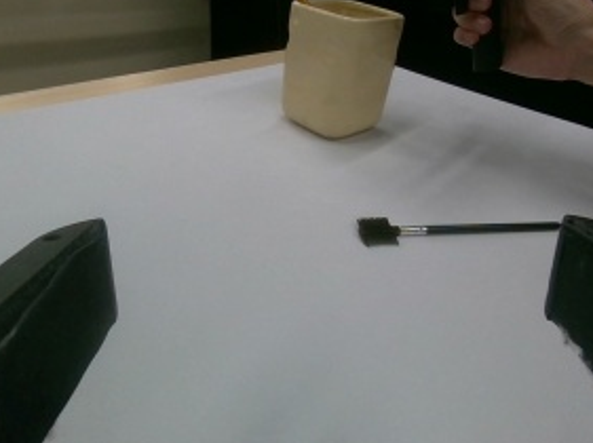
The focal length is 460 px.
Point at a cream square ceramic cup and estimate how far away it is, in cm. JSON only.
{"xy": [345, 30], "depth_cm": 37.2}
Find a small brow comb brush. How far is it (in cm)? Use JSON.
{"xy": [378, 233], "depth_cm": 30.7}
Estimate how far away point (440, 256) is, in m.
0.298
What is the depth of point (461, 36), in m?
0.400
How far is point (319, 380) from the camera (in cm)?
20.9
